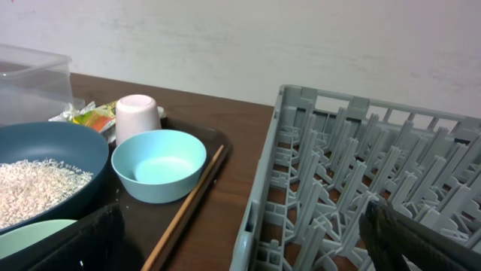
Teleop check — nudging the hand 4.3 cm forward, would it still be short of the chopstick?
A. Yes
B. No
A
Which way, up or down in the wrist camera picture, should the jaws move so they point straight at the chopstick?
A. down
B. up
A
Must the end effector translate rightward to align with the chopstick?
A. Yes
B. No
B
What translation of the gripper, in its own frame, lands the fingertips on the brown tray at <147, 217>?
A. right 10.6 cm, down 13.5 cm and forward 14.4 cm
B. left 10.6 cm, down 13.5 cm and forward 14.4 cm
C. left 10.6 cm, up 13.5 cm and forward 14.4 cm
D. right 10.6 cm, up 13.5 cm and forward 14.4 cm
B
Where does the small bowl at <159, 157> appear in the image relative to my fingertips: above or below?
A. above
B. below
A
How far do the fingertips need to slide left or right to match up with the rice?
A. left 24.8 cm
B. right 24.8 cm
A
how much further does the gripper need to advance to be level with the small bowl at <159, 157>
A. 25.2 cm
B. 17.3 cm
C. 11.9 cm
A
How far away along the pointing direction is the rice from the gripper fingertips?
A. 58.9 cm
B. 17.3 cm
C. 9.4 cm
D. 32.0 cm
B
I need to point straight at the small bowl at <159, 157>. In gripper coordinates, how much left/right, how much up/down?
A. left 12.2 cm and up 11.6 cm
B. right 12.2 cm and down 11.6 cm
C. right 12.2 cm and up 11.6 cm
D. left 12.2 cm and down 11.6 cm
D
